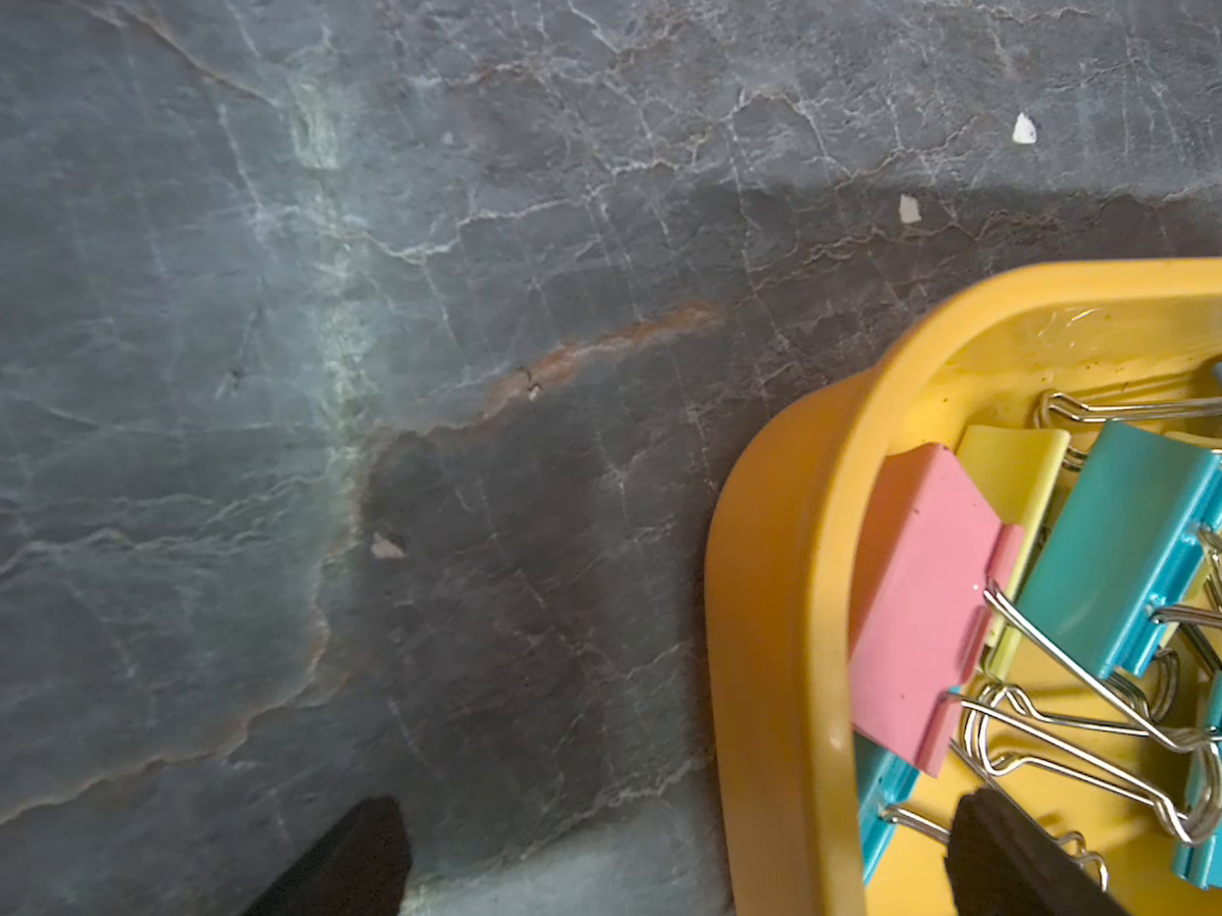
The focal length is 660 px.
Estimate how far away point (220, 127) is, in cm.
11.9
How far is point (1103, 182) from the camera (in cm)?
19.8
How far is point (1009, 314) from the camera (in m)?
0.09
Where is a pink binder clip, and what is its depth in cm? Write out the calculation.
Position in the image: (937, 547)
Edges: (866, 736), (966, 474)
Apparent span = sqrt((966 - 866)**2 + (736 - 474)**2) = 280 px
Actual span ~ 5.1 cm
Distance = focal length * actual span / apparent span = 660 * 5.1 / 280 = 12.0 cm
